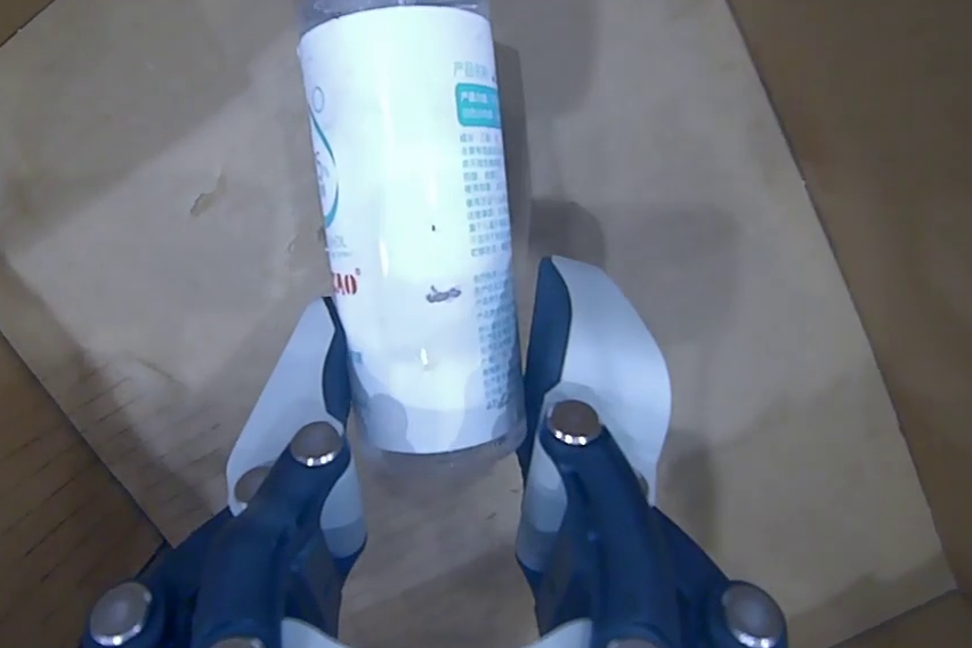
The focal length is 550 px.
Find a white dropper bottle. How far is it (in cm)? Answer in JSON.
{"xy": [394, 33], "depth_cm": 8.6}
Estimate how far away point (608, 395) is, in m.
0.093
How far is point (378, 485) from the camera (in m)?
0.167
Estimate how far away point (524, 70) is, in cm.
13.7
